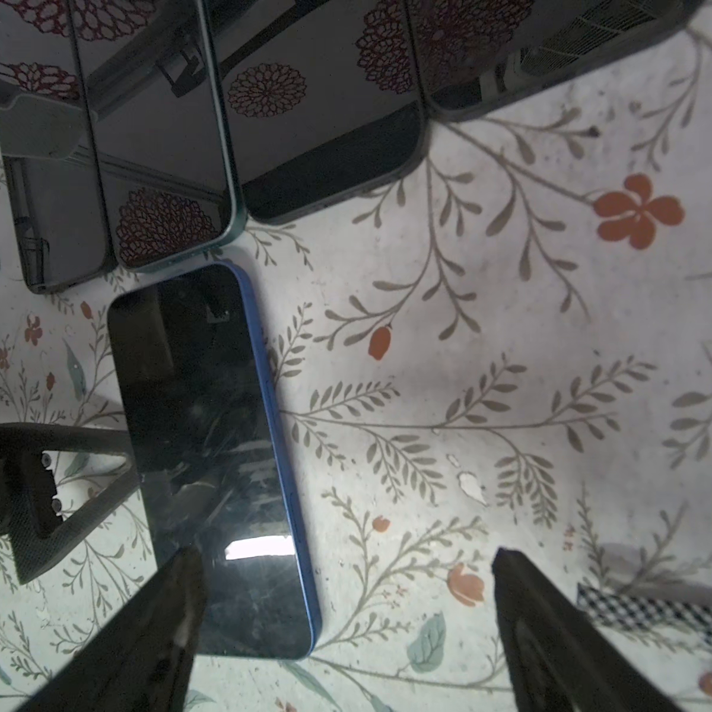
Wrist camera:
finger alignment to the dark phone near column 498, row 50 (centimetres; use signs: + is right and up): [+4.3, +10.6]
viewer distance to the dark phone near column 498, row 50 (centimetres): 11.0
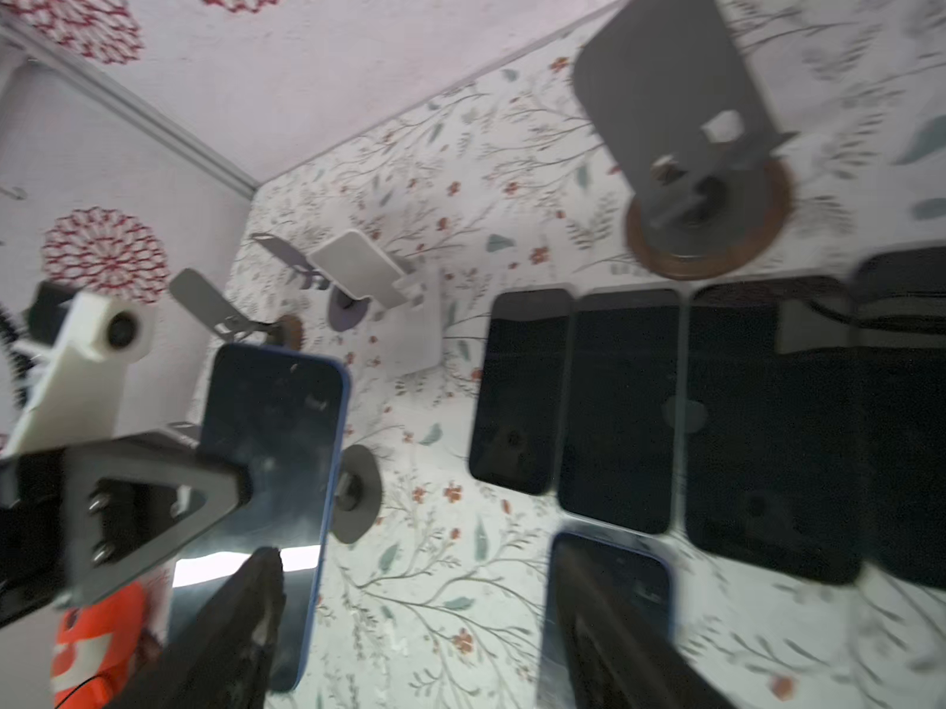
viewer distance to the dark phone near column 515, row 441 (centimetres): 29.9
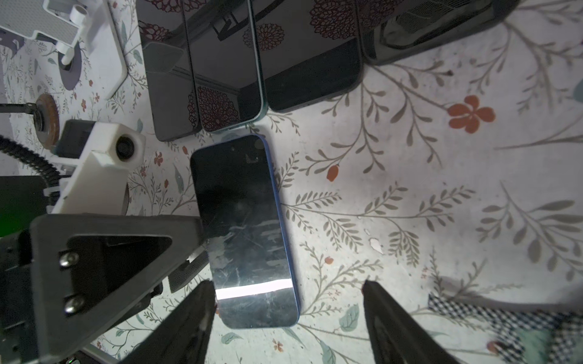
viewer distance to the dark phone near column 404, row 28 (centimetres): 11.2
